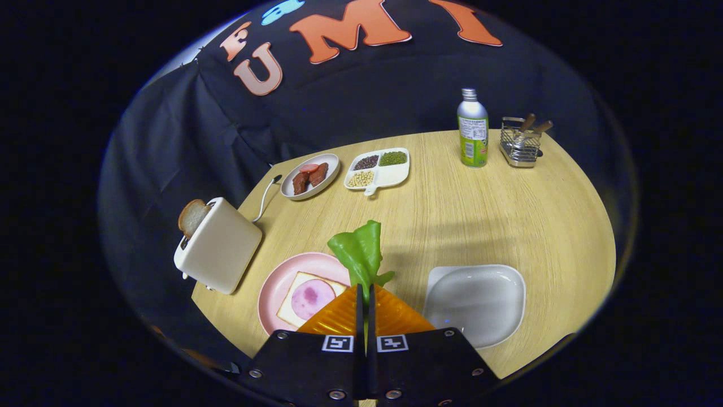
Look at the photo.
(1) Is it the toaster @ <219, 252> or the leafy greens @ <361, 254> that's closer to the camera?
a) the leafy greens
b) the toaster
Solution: a
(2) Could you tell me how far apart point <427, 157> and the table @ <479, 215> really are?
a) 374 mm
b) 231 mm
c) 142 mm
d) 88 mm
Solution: b
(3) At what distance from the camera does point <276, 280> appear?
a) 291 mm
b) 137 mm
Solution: a
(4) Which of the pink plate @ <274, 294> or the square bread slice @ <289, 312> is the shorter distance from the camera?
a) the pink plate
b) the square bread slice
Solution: b
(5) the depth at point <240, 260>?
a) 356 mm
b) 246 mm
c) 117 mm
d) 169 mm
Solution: a
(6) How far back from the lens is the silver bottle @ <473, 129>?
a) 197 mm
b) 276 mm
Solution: b
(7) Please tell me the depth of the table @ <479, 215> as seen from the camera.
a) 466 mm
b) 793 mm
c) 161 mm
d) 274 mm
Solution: d
